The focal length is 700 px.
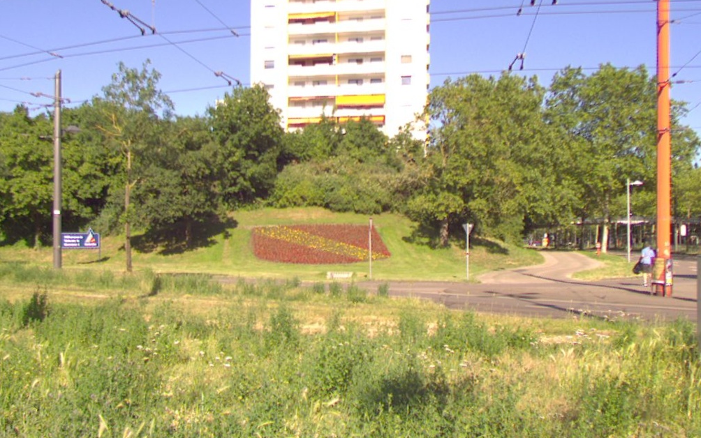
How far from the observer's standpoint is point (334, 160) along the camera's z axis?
6073 centimetres

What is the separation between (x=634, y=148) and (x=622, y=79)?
7025mm

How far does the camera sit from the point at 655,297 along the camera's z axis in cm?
2434

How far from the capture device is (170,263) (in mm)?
44425

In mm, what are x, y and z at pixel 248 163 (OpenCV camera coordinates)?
(-7765, -4068, 52276)

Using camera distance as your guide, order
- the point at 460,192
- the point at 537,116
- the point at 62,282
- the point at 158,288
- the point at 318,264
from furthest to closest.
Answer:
1. the point at 537,116
2. the point at 460,192
3. the point at 318,264
4. the point at 62,282
5. the point at 158,288

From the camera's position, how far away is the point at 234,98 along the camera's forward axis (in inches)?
2103

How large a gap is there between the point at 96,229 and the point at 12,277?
32.5m

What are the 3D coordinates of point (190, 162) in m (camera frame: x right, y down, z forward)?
(-9.98, -3.42, 42.80)

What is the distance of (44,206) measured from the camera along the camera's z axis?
166 feet

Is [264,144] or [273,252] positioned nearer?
[273,252]

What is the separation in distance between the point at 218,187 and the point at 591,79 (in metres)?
45.5

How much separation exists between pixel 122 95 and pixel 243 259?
69.3 ft

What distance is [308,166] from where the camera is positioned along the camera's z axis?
192ft

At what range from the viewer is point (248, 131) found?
5193 centimetres

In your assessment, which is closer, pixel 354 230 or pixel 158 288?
pixel 158 288

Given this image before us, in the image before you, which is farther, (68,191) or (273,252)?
(68,191)

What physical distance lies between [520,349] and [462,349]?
2.98 feet

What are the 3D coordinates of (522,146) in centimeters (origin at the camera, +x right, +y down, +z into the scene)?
(1767, -727, 7408)

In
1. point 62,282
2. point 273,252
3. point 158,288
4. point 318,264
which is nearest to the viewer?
point 158,288

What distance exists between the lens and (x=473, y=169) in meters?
47.1

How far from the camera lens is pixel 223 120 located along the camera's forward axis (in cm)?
5352

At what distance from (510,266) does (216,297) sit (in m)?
32.7
